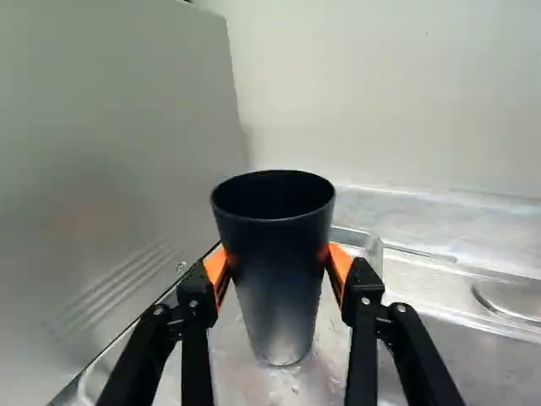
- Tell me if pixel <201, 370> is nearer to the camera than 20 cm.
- yes
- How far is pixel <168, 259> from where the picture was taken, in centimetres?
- Roughly 24.0 cm.
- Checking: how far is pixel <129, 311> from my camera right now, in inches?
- Looks like 8.2 in.
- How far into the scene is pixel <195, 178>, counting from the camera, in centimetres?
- The camera is 25.4 cm from pixel <195, 178>.
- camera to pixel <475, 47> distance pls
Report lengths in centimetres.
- Around 22.5 cm.
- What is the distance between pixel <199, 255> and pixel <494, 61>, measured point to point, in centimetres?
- About 44.2 cm, straight-line.
